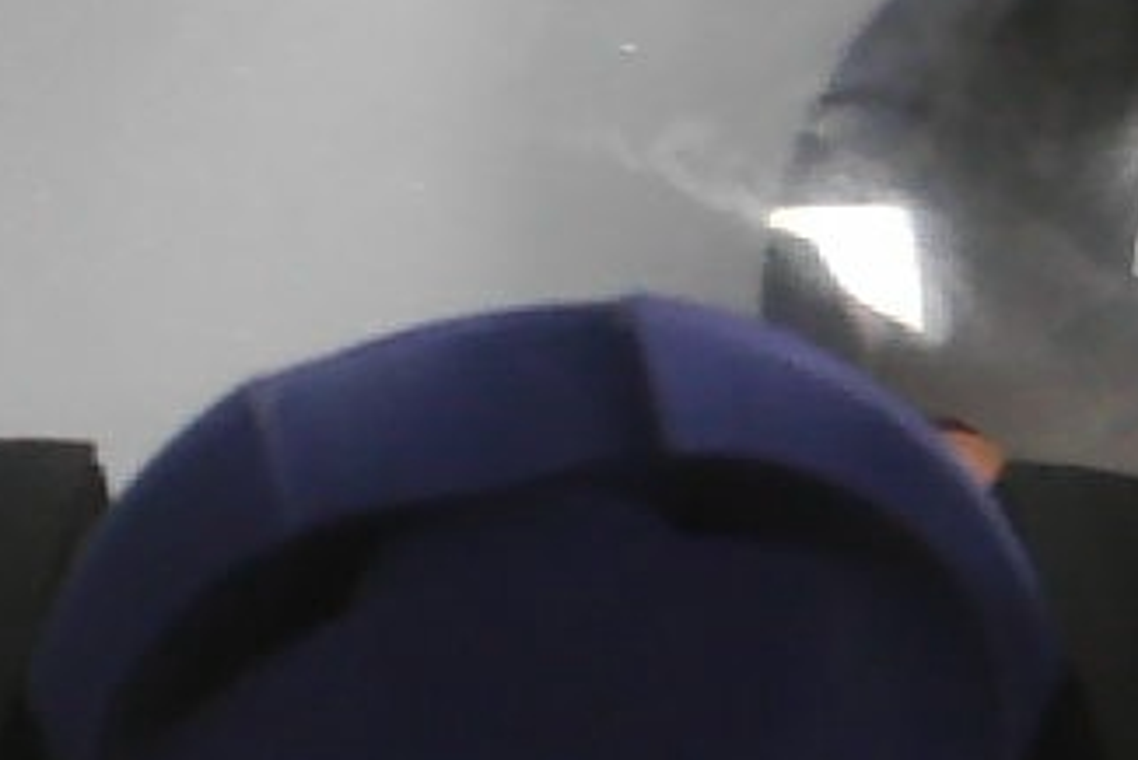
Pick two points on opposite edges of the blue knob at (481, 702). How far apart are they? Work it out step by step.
Real size ≈ 5.2 cm
Edges: (36, 702), (1045, 702)
Size in the image = 1045 - 36 = 1009 px
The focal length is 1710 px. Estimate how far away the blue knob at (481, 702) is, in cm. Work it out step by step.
Depth = focal length · real size / size in the image = 1710 · 5.2 / 1009 = 8.8 cm
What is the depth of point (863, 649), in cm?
8.8
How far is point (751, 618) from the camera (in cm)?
8.7
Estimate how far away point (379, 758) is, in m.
0.09
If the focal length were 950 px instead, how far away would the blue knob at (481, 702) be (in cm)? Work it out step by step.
Depth = focal length · real size / size in the image = 950 · 5.2 / 1009 = 4.9 cm
